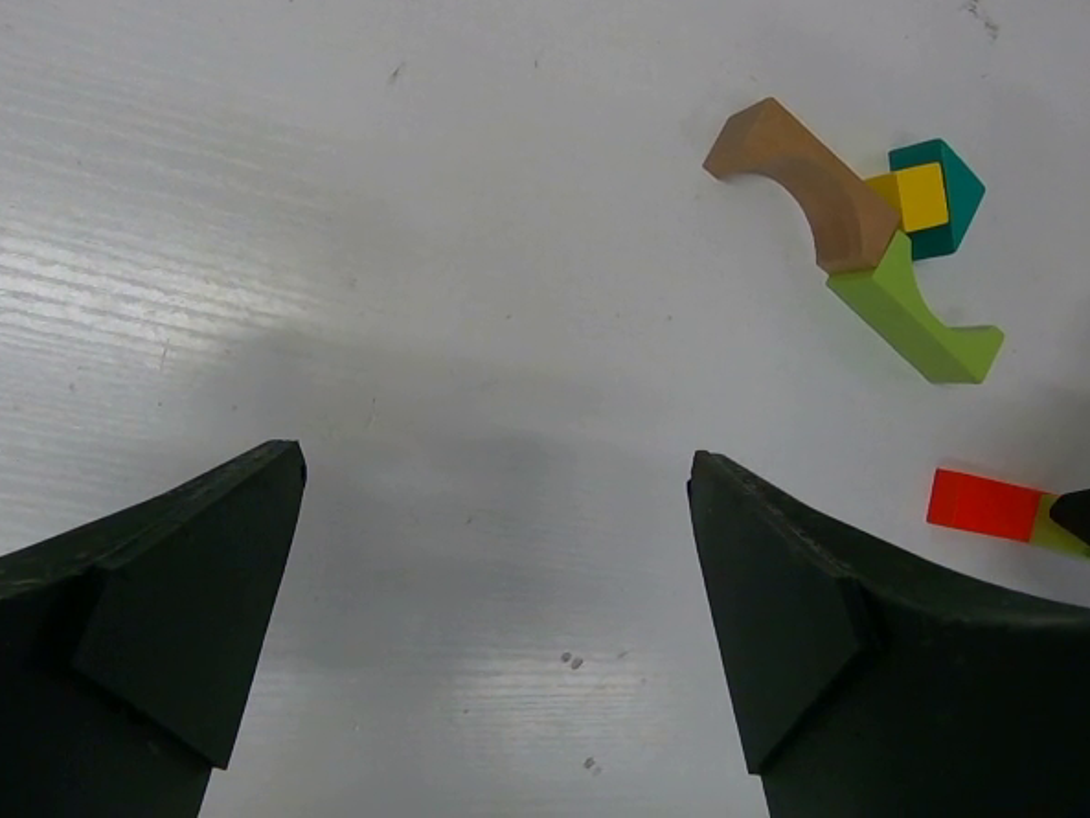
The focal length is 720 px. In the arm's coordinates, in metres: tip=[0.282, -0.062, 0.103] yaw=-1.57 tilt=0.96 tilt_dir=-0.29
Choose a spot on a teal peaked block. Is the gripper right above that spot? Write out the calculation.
Teal peaked block: pixel (964, 188)
Going straight down, the gripper lands at: (396, 438)
Offset right in the picture ≈ 0.226 m
Offset up in the picture ≈ 0.100 m
Picture right, in the arm's axes = (cos(yaw), sin(yaw)) = (cos(-1.57), sin(-1.57)) = (0.001, -1.000)
Picture up, in the arm's axes = (-sin(yaw), cos(yaw)) = (1.000, 0.001)
Move = offset right · picture right + offset up · picture up = 0.226 · (0.001, -1.000) + 0.100 · (1.000, 0.001) = (0.100, -0.226) m
Target = tip + move = (0.282, -0.062) + (0.100, -0.226) = (0.382, -0.288) m
Distance to move = √(0.100² + (-0.226)²) = 0.247 m
Lined up (within 0.02 m)? 0.247 ≥ 0.02, so no
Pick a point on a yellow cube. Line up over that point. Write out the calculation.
Yellow cube: pixel (914, 192)
Going straight down, the gripper lands at: (396, 438)
Offset right in the picture ≈ 0.200 m
Offset up in the picture ≈ 0.096 m
Picture right, in the arm's axes = (cos(yaw), sin(yaw)) = (cos(-1.57), sin(-1.57)) = (0.001, -1.000)
Picture up, in the arm's axes = (-sin(yaw), cos(yaw)) = (1.000, 0.001)
Move = offset right · picture right + offset up · picture up = 0.200 · (0.001, -1.000) + 0.096 · (1.000, 0.001) = (0.096, -0.200) m
Target = tip + move = (0.282, -0.062) + (0.096, -0.200) = (0.378, -0.262) m
Distance to move = √(0.096² + (-0.200)²) = 0.222 m
Lined up before moving (within 0.02 m)? 0.222 ≥ 0.02, so no
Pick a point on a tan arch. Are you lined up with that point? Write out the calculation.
Tan arch: pixel (763, 138)
Going straight down, the gripper lands at: (396, 438)
Offset right in the picture ≈ 0.126 m
Offset up in the picture ≈ 0.107 m
Picture right, in the arm's axes = (cos(yaw), sin(yaw)) = (cos(-1.57), sin(-1.57)) = (0.001, -1.000)
Picture up, in the arm's axes = (-sin(yaw), cos(yaw)) = (1.000, 0.001)
Move = offset right · picture right + offset up · picture up = 0.126 · (0.001, -1.000) + 0.107 · (1.000, 0.001) = (0.107, -0.126) m
Target = tip + move = (0.282, -0.062) + (0.107, -0.126) = (0.389, -0.188) m
Distance to move = √(0.107² + (-0.126)²) = 0.165 m
Lined up (within 0.02 m)? 0.165 ≥ 0.02, so no
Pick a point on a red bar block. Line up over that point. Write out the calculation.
Red bar block: pixel (987, 506)
Going straight down, the gripper lands at: (396, 438)
Offset right in the picture ≈ 0.264 m
Offset up in the picture ≈ -0.035 m
Picture right, in the arm's axes = (cos(yaw), sin(yaw)) = (cos(-1.57), sin(-1.57)) = (0.001, -1.000)
Picture up, in the arm's axes = (-sin(yaw), cos(yaw)) = (1.000, 0.001)
Move = offset right · picture right + offset up · picture up = 0.264 · (0.001, -1.000) + (-0.035) · (1.000, 0.001) = (-0.035, -0.264) m
Target = tip + move = (0.282, -0.062) + (-0.035, -0.264) = (0.247, -0.326) m
Distance to move = √((-0.035)² + (-0.264)²) = 0.266 m
Lined up before moving (within 0.02 m)? 0.266 ≥ 0.02, so no
